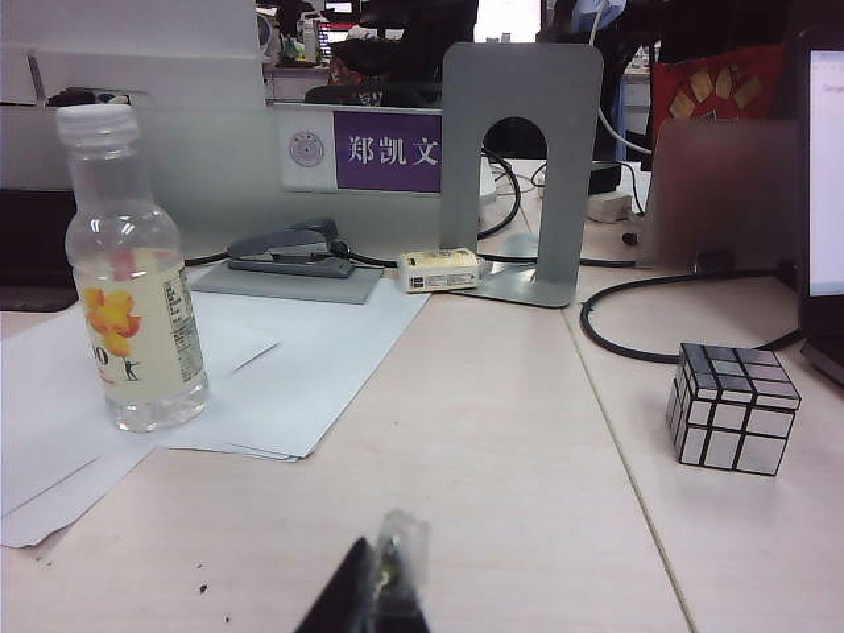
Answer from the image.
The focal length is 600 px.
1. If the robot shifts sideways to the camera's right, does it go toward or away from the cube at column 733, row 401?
Toward.
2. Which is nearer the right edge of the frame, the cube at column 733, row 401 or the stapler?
The cube.
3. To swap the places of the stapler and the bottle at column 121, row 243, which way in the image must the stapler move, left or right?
Left.
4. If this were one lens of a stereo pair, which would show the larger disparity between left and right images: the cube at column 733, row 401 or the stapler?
The cube.
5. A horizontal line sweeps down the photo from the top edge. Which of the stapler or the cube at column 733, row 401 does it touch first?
The stapler.
